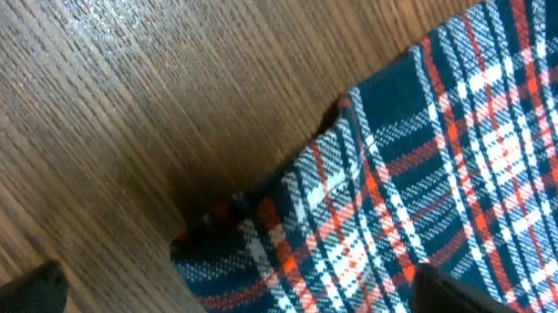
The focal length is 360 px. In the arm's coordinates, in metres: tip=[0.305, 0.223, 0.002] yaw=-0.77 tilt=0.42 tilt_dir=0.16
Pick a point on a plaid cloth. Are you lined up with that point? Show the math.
Plaid cloth: pixel (442, 179)
Where the gripper would land: (227, 265)
Error right in the image ~ 0.078 m
Error up in the image ~ 0.021 m
Image right, in the arm's axes = (cos(yaw), sin(yaw)) = (cos(-0.77), sin(-0.77)) = (0.718, -0.696)
Image up, in the arm's axes = (-sin(yaw), cos(yaw)) = (0.696, 0.718)
Move = error right * image right + error up * image up = 0.078 * (0.718, -0.696) + 0.021 * (0.696, 0.718) = (0.071, -0.039) m
Goal = tip + move = (0.305, 0.223) + (0.071, -0.039) = (0.376, 0.184) m
Distance to move = sqrt(0.071**2 + (-0.039)**2) = 0.081 m
Lined up (within 0.02 m)? 0.081 >= 0.02, so no
